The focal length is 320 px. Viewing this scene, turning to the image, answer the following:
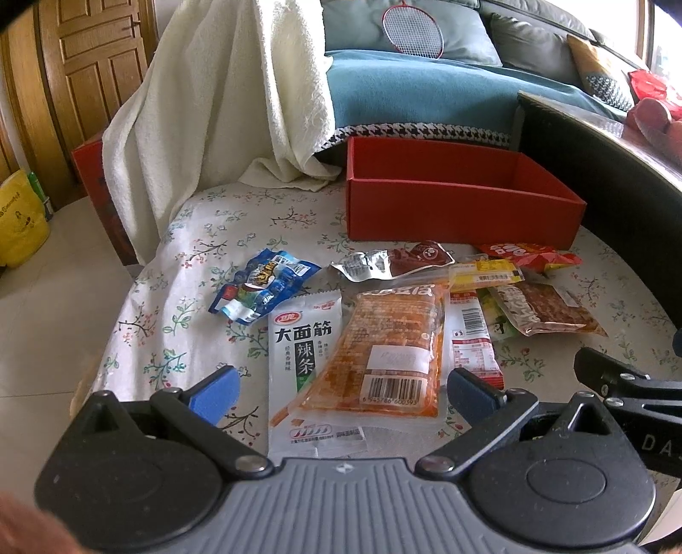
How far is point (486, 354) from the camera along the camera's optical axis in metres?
0.18

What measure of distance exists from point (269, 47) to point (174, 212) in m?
0.28

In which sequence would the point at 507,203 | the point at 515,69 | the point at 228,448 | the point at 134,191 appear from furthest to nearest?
1. the point at 515,69
2. the point at 134,191
3. the point at 507,203
4. the point at 228,448

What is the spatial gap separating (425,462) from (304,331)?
0.18 m

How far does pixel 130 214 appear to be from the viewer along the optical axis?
1.383 feet

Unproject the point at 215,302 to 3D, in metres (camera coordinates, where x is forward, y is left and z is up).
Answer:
(0.269, 0.114, -0.006)

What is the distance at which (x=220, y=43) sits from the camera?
11.59 inches

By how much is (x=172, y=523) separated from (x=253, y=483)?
0.063 feet

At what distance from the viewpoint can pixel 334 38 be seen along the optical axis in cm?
69.8

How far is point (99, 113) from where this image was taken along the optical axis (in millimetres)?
1298

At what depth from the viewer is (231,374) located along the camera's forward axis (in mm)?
128

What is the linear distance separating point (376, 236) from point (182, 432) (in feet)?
0.95

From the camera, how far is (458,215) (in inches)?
12.18

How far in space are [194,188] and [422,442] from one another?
45.3 cm

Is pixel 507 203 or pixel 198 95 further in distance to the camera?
pixel 198 95

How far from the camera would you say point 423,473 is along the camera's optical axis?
0.06 meters

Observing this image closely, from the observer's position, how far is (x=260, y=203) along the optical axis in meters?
0.40

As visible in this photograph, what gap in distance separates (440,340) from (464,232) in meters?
0.18

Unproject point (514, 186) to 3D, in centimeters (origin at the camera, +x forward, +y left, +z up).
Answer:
(44.6, -28.2, 18.1)

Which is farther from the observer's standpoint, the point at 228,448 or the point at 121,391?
the point at 121,391

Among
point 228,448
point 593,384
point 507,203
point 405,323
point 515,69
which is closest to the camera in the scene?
point 228,448

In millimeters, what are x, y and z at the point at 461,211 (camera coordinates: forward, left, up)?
(305, -123, 88)
